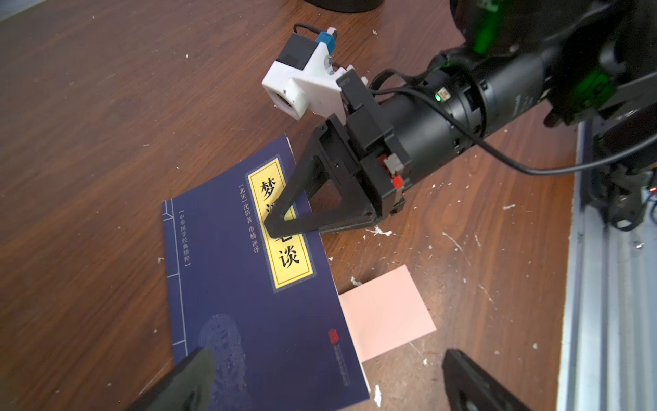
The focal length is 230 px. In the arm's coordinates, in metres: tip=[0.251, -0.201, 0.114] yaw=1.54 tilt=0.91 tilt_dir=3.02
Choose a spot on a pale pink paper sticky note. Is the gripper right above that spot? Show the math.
Pale pink paper sticky note: pixel (387, 313)
Going straight down, the gripper lands at: (320, 341)
Offset right in the picture ~ 0.057 m
Offset up in the picture ~ 0.018 m
Picture right, in the arm's axes = (cos(yaw), sin(yaw)) = (cos(1.54), sin(1.54)) = (0.031, 1.000)
Picture up, in the arm's axes = (-sin(yaw), cos(yaw)) = (-1.000, 0.031)
Move = offset right * picture right + offset up * picture up = 0.057 * (0.031, 1.000) + 0.018 * (-1.000, 0.031) = (-0.016, 0.058) m
Target = tip + move = (0.251, -0.201) + (-0.016, 0.058) = (0.235, -0.143) m
Distance to move = sqrt((-0.016)**2 + 0.058**2) = 0.060 m
Lined up (within 0.02 m)? 0.060 >= 0.02, so no
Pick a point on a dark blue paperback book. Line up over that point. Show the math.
Dark blue paperback book: pixel (248, 302)
Going straight down, the gripper lands at: (320, 341)
Offset right in the picture ~ -0.049 m
Offset up in the picture ~ 0.023 m
Picture right, in the arm's axes = (cos(yaw), sin(yaw)) = (cos(1.54), sin(1.54)) = (0.031, 1.000)
Picture up, in the arm's axes = (-sin(yaw), cos(yaw)) = (-1.000, 0.031)
Move = offset right * picture right + offset up * picture up = -0.049 * (0.031, 1.000) + 0.023 * (-1.000, 0.031) = (-0.025, -0.048) m
Target = tip + move = (0.251, -0.201) + (-0.025, -0.048) = (0.226, -0.249) m
Distance to move = sqrt((-0.025)**2 + (-0.048)**2) = 0.054 m
Lined up before the move (within 0.02 m)? 0.054 >= 0.02, so no
